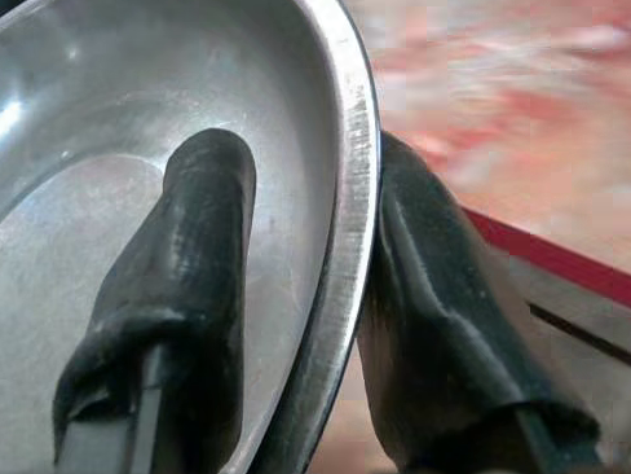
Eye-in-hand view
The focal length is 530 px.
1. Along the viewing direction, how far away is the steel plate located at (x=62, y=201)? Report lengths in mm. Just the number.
159
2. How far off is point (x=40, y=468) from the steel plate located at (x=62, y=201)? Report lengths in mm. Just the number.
78
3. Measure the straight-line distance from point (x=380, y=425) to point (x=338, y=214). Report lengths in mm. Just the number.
29
